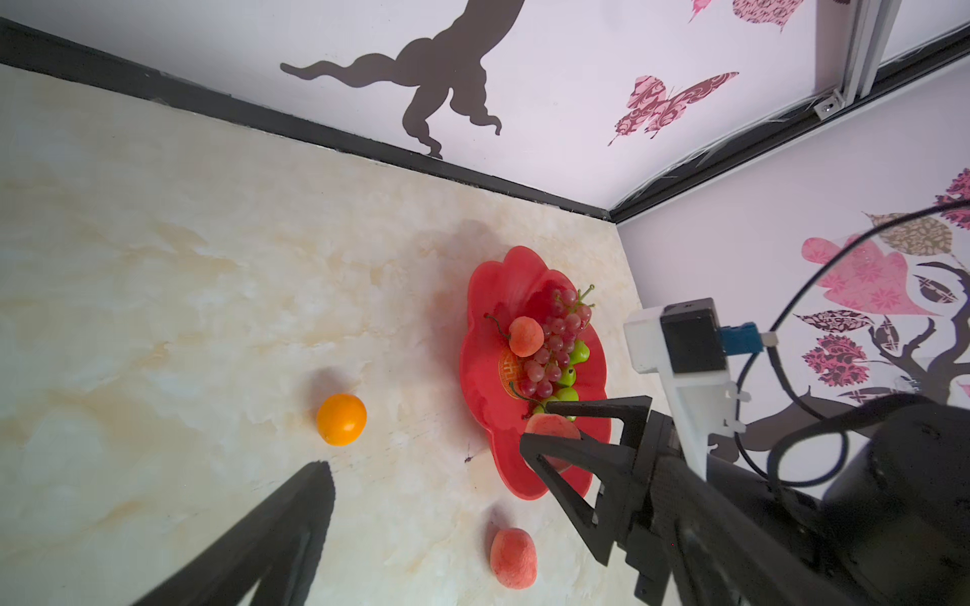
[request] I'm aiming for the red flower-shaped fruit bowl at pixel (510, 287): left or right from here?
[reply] right
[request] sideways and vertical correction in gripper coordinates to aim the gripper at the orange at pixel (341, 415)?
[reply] 9.9 centimetres to the left / 8.8 centimetres down
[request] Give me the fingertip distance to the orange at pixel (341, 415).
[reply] 17.1 centimetres
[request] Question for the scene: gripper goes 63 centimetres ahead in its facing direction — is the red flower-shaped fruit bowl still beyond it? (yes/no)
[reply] no
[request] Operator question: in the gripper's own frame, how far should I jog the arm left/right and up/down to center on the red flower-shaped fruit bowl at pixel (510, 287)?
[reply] 2.8 centimetres to the right / 9.2 centimetres down
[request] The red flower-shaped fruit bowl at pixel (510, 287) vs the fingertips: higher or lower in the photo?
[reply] higher
